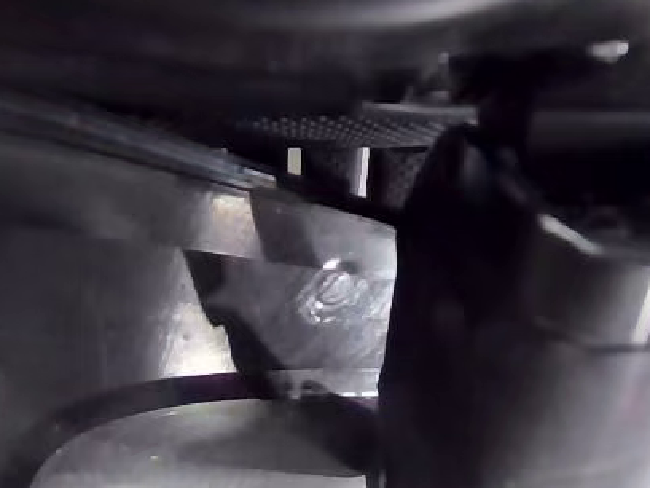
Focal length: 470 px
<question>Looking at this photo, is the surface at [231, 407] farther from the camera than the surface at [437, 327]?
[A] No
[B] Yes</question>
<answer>[B] Yes</answer>
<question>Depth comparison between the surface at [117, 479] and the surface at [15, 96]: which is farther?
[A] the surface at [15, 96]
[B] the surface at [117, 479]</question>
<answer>[B] the surface at [117, 479]</answer>
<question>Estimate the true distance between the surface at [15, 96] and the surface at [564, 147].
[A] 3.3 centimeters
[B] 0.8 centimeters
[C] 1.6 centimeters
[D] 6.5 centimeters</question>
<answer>[D] 6.5 centimeters</answer>
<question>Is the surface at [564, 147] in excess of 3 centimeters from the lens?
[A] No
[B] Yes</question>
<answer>[B] Yes</answer>
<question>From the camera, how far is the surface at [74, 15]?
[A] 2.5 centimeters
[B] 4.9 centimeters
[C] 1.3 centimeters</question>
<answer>[B] 4.9 centimeters</answer>
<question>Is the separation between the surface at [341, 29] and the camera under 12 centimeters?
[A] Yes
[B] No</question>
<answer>[A] Yes</answer>
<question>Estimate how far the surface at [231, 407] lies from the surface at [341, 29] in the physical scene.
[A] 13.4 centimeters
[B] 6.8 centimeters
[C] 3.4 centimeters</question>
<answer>[B] 6.8 centimeters</answer>
